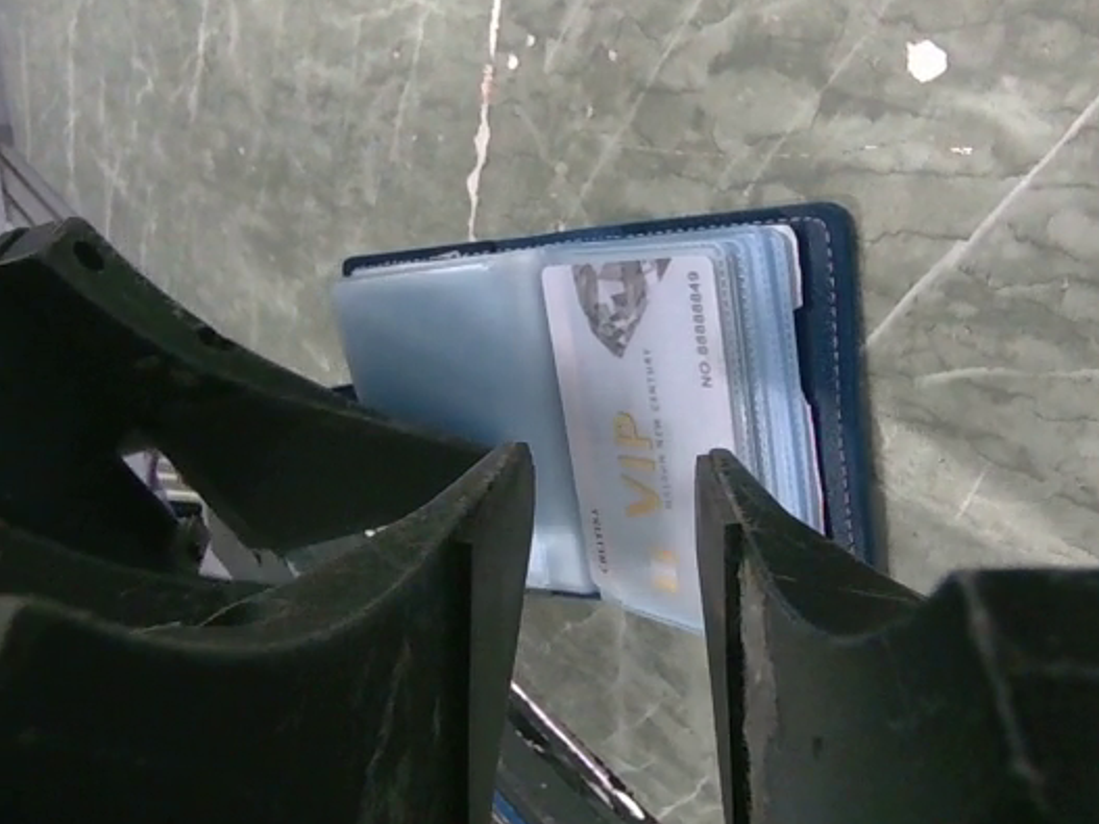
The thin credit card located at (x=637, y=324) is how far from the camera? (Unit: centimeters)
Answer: Looks like 18.5 cm.
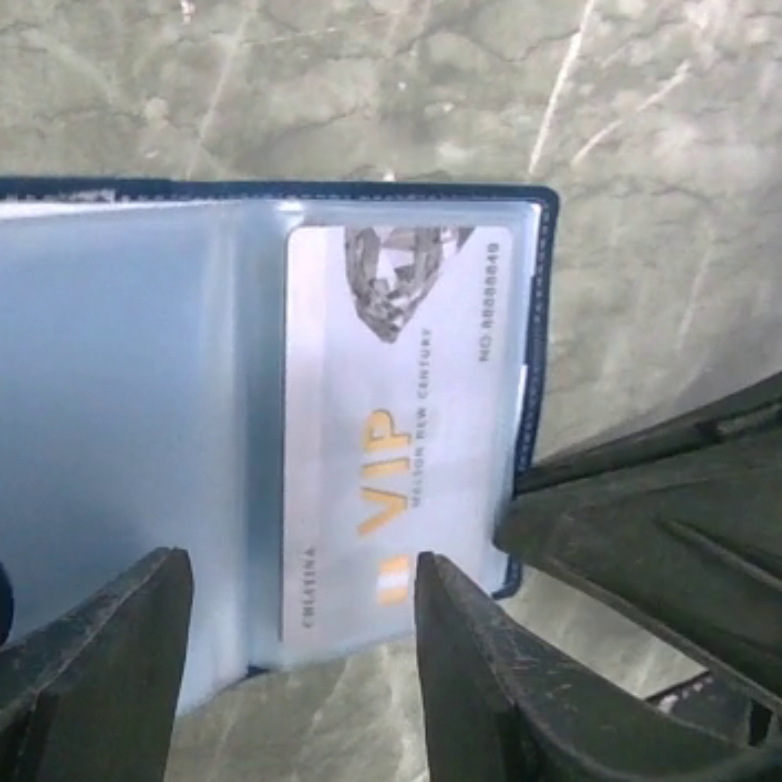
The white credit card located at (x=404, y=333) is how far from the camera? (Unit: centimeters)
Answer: Looks like 17.1 cm.
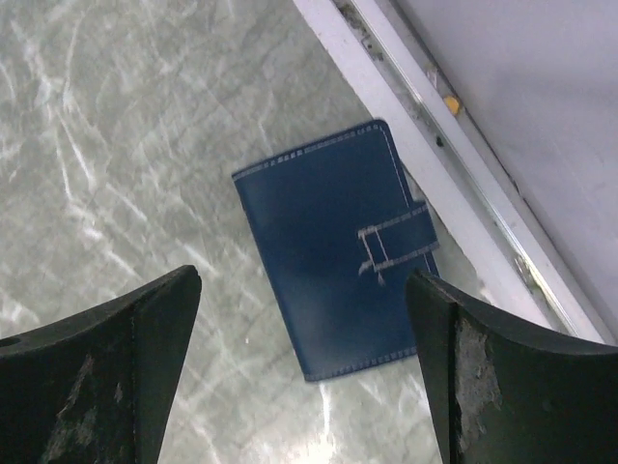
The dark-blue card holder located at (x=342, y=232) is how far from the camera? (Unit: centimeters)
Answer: Looks like 16.8 cm.
